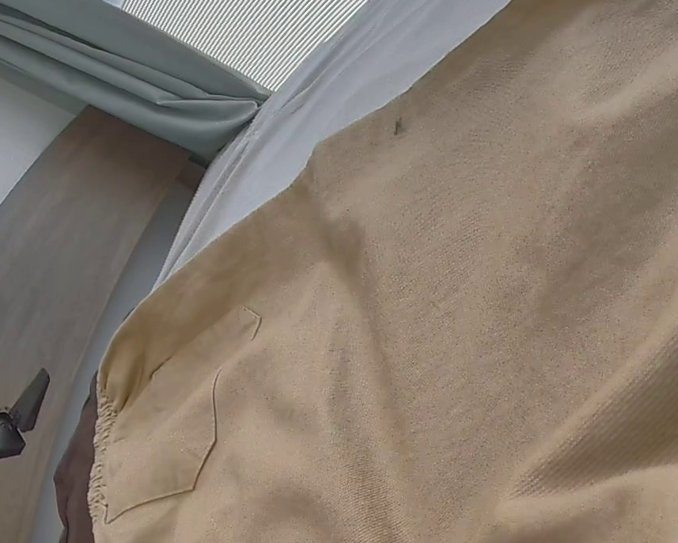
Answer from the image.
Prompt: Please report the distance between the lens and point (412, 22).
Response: 15.9 in

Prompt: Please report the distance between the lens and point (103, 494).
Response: 10.5 in

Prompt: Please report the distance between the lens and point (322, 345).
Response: 6.3 in

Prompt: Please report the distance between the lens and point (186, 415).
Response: 8.1 in

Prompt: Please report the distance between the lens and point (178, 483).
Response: 7.3 in

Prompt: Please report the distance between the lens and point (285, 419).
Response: 5.7 in

